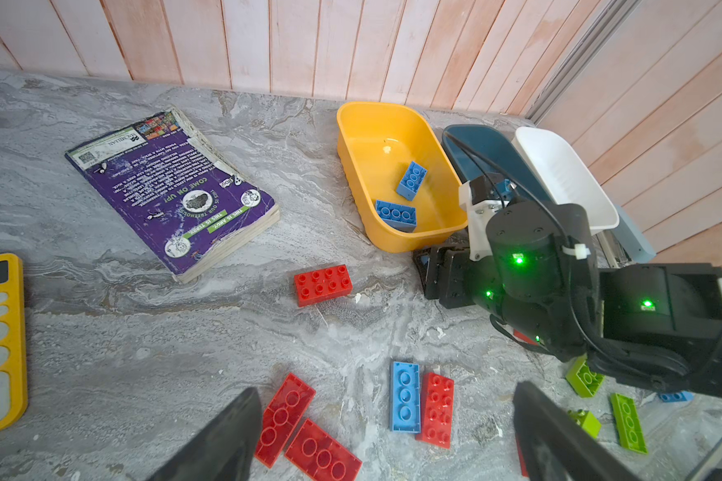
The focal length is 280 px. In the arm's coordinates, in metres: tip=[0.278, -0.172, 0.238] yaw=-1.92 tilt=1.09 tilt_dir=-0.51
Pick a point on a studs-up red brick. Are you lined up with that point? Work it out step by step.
Studs-up red brick: pixel (325, 284)
Where the gripper would land, going straight down: (318, 431)
Offset right in the image ≈ -0.010 m, ignoring height (the point only appears right of the landing spot because of the viewpoint)
Offset up in the image ≈ 0.139 m
Image right, in the arm's axes = (cos(yaw), sin(yaw)) = (cos(-1.92), sin(-1.92)) = (-0.342, -0.940)
Image up, in the arm's axes = (-sin(yaw), cos(yaw)) = (0.940, -0.342)
Move = offset right × image right + offset up × image up = -0.010 × (-0.342, -0.940) + 0.139 × (0.940, -0.342) = (0.134, -0.038) m
Goal = tip + move = (0.278, -0.172) + (0.134, -0.038) = (0.412, -0.210) m
Length of the move = √(0.134² + (-0.038)²) = 0.139 m
Lined up (within 0.02 m)? 0.139 ≥ 0.02, so no
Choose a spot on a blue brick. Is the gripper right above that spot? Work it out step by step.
Blue brick: pixel (405, 392)
Where the gripper would land, going straight down: (318, 431)
Offset right in the image ≈ 0.094 m
Offset up in the image ≈ 0.035 m
Image right, in the arm's axes = (cos(yaw), sin(yaw)) = (cos(-1.92), sin(-1.92)) = (-0.342, -0.940)
Image up, in the arm's axes = (-sin(yaw), cos(yaw)) = (0.940, -0.342)
Move = offset right × image right + offset up × image up = 0.094 × (-0.342, -0.940) + 0.035 × (0.940, -0.342) = (0.001, -0.100) m
Goal = tip + move = (0.278, -0.172) + (0.001, -0.100) = (0.279, -0.272) m
Length of the move = √(0.001² + (-0.100)²) = 0.100 m
Lined up (within 0.02 m)? 0.100 ≥ 0.02, so no
